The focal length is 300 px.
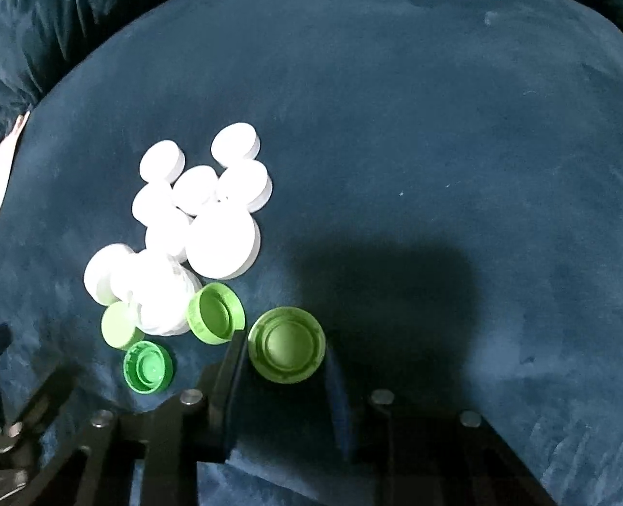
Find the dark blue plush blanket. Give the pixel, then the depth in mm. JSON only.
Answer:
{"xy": [432, 156], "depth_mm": 151}

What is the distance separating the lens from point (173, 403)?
0.232 ft

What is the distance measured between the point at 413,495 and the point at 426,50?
24.3cm

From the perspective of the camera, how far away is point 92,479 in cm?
3.8

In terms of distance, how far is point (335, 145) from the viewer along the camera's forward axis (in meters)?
0.16

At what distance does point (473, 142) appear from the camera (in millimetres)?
149

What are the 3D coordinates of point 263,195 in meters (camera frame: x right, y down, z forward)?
(-0.025, -0.030, 0.152)

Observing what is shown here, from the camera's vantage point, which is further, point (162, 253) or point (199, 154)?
point (199, 154)

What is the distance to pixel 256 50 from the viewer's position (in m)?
0.20

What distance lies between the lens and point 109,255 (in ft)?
0.46

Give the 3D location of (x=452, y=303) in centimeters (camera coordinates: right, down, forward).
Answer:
(6.8, 2.3, 13.1)

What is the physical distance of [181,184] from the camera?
0.16 m

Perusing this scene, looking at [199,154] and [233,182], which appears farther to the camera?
[199,154]

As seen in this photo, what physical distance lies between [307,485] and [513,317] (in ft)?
0.44

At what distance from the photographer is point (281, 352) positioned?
0.12 metres

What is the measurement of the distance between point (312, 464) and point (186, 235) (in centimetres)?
13.5

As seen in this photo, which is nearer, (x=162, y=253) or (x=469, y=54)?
(x=162, y=253)

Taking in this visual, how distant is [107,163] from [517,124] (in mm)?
308
